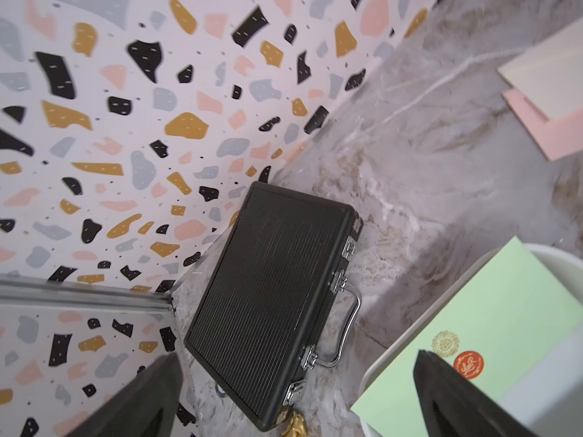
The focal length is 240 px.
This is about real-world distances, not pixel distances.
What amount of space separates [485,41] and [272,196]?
0.382 meters

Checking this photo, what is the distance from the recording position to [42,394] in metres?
0.359

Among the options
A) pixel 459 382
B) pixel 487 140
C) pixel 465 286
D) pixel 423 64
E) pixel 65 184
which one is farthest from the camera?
pixel 423 64

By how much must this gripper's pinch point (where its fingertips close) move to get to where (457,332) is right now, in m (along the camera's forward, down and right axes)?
(0.128, 0.046, 0.153)

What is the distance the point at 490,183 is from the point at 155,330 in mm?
664

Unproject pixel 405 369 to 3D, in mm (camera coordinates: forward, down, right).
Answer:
(229, 137, 111)

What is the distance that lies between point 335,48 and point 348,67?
44mm

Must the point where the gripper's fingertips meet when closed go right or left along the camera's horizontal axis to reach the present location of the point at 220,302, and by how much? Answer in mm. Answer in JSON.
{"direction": "left", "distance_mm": 115}

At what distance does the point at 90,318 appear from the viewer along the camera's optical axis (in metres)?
0.469

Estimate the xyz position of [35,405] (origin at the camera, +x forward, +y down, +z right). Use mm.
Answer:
(346, 248, -363)

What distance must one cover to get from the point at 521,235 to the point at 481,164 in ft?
0.314

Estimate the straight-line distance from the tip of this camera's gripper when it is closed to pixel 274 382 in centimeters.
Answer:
25.3

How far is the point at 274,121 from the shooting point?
45.2 cm

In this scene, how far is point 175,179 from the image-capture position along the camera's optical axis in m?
0.428

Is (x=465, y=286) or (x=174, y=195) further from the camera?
(x=174, y=195)

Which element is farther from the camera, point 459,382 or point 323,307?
point 323,307

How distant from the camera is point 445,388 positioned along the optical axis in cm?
7.2

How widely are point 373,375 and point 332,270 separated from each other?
117 mm

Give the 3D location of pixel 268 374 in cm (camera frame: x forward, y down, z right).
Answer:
(31.1, 18.8, -2.9)

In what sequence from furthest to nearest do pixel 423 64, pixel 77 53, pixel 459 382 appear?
pixel 423 64 > pixel 77 53 > pixel 459 382

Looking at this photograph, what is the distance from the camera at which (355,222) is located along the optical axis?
0.335 m

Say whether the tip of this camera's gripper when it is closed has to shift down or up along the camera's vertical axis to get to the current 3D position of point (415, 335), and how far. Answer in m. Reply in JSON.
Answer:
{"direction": "down", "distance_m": 0.054}

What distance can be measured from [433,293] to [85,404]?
54.3 centimetres

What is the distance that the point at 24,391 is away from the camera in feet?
1.142

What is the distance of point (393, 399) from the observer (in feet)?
0.754

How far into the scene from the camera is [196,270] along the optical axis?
1.835 feet

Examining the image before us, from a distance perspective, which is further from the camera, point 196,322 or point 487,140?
point 196,322
